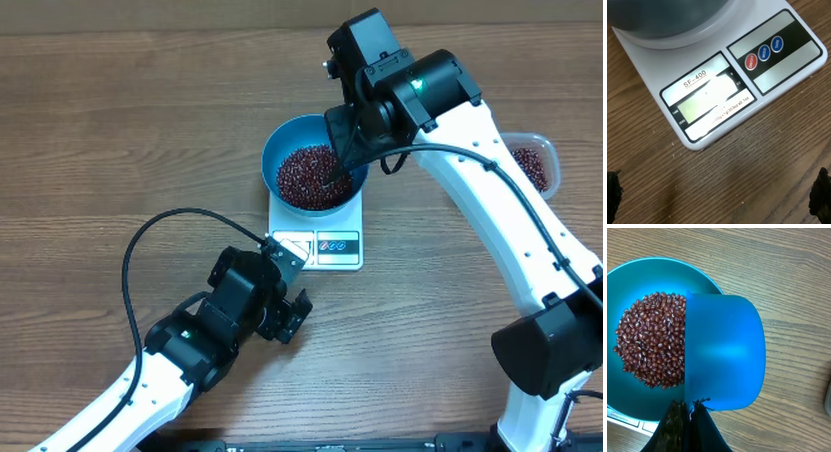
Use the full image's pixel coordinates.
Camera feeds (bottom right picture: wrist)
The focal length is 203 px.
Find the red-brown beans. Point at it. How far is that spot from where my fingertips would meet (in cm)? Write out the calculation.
Where the fingertips would meet: pixel (691, 413), depth ≈ 9.5 cm
Red-brown beans: pixel (650, 340), depth ≈ 24.7 cm
Forward = object depth - fingertip depth = 24.7 - 9.5 = 15.2 cm
Right of the fingertips ≈ -5.0 cm
Down from the fingertips ≈ -3.3 cm
Straight-line distance = sqrt(forward^2 + right^2 + down^2) = sqrt(15.2^2 + (-5.0)^2 + (-3.3)^2) = 16.3 cm
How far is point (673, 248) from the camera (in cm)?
30.3
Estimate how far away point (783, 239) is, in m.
0.30
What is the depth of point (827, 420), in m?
0.30
